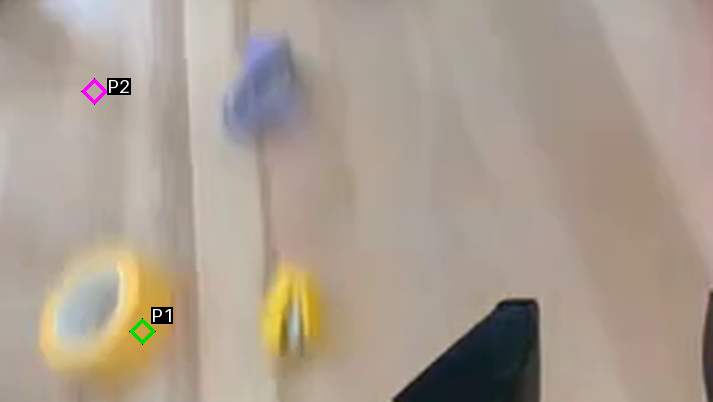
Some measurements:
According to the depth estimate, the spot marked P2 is 57 centimetres from the camera.
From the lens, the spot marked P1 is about 43 centimetres away.
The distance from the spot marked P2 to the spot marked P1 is 20 centimetres.
